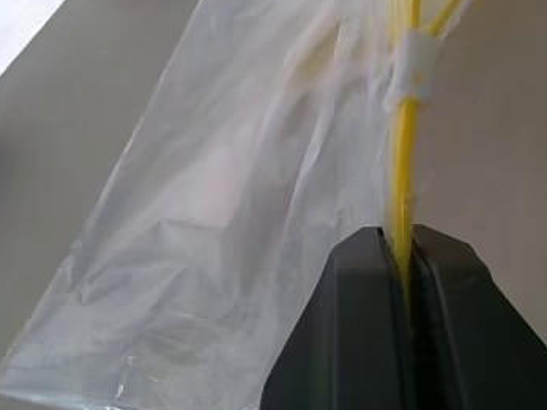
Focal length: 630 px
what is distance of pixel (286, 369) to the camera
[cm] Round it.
7 cm
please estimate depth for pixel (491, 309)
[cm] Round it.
7 cm
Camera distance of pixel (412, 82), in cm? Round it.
9 cm
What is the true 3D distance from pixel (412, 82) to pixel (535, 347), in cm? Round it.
4 cm
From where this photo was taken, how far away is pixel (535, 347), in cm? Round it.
7 cm
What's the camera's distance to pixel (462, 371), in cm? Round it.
6 cm
